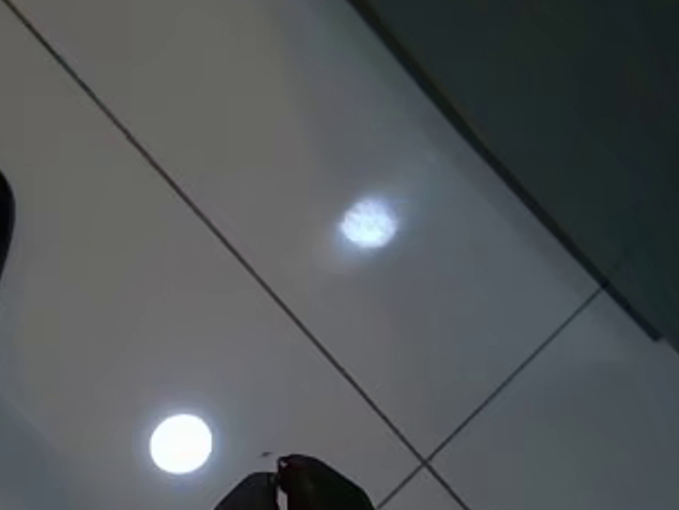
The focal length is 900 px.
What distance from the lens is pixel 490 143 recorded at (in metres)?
0.64

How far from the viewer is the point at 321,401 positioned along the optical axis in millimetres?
672

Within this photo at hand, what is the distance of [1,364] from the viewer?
59.1cm

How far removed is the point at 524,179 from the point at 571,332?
0.15 metres

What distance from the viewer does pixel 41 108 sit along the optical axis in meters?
0.59

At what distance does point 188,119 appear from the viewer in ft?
2.03

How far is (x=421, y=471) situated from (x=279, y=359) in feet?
0.48

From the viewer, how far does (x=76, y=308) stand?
60.4cm

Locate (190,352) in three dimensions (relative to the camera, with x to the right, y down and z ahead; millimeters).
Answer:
(-107, 70, 636)

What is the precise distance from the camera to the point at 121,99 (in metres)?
0.60

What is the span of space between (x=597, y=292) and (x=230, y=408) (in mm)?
298

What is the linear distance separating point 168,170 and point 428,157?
0.626 feet

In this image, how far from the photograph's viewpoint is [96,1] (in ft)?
1.95

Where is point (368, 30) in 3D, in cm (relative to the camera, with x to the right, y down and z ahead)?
(1.8, -15.3, 64.5)

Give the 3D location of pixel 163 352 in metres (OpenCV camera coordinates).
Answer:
(-0.125, 0.070, 0.629)

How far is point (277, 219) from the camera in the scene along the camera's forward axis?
0.65m

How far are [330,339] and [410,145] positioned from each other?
0.15m

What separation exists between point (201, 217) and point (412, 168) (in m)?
0.16
